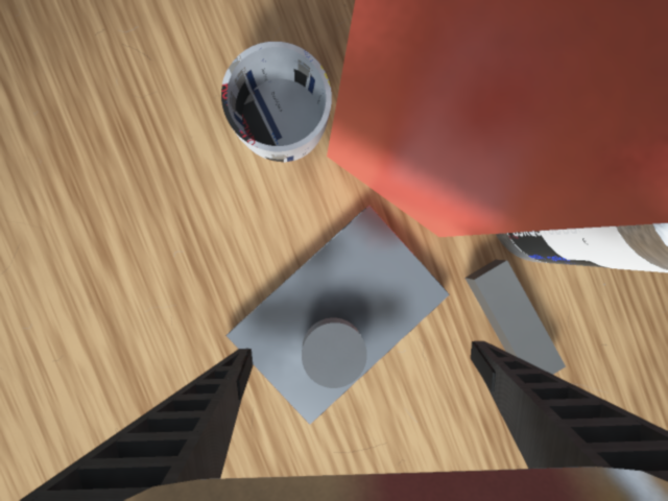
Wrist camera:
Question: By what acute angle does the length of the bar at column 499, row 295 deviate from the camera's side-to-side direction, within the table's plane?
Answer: 60°

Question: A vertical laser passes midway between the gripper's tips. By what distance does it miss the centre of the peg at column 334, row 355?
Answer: 0.7 inches

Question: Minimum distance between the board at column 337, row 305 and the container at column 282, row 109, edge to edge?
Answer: 1.9 inches

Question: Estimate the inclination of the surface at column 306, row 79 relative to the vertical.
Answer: 5°

